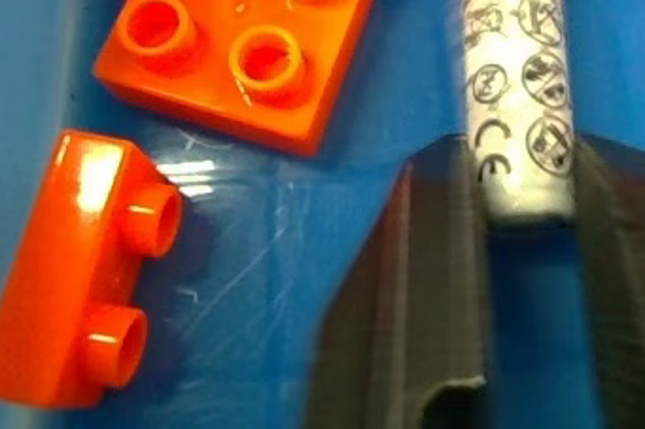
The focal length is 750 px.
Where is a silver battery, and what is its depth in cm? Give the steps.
Location: (513, 61)
Endpoints: (462, 60), (566, 50)
Apparent size = √((566 − 462)² + (60 − 50)²) = 104 px
True size ≈ 1.5 cm
Depth = focal length × true size / apparent size = 750 × 1.5 / 104 = 10.8 cm
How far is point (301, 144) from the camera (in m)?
0.103
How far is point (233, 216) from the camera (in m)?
0.105
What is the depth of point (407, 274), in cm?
7.0
